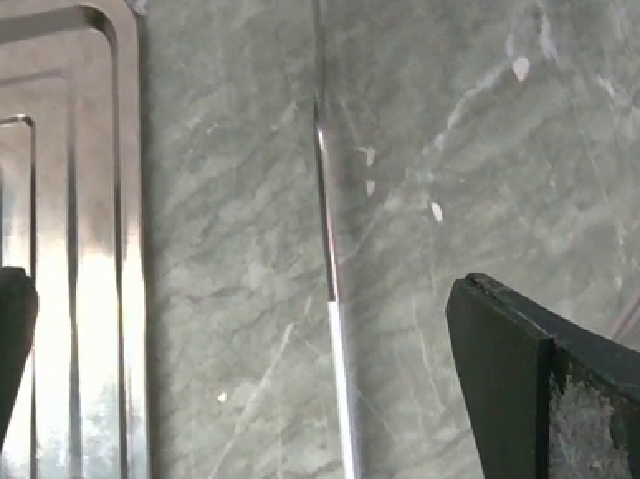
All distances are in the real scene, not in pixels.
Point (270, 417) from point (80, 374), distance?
Around 9.7 centimeters.
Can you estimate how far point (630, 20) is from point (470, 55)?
Around 6.9 centimeters.
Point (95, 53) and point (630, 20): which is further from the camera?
Point (95, 53).
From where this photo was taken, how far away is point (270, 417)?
Around 32.6 centimeters.
